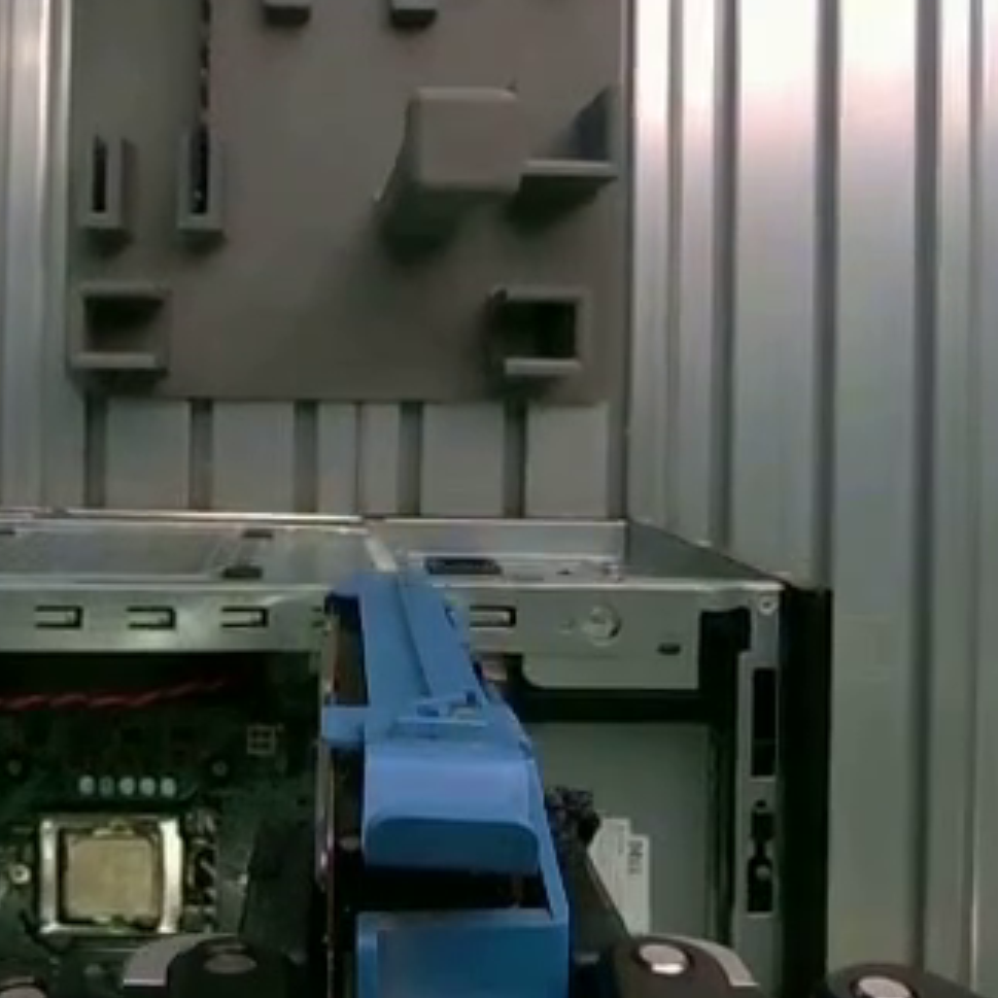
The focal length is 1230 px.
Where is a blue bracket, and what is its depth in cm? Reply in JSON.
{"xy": [458, 984], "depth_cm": 12.1}
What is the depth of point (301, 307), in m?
0.458
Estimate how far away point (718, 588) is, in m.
0.300
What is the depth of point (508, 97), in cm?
32.3
